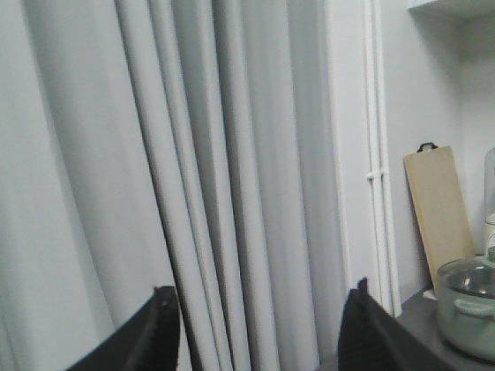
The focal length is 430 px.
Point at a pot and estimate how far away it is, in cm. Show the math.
Position in the image: (490, 315)
Edge pixels: (491, 248), (491, 359)
Span in pixels = 359 - 248 = 111 px
Real span ~ 21.4 cm
Distance from the camera = focal length * real span / span in pixels = 430 * 21.4 / 111 = 82.9 cm
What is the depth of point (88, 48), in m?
0.57
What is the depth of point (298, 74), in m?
0.86
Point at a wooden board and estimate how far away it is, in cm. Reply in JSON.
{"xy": [431, 169], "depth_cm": 120.2}
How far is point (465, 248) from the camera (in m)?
1.25
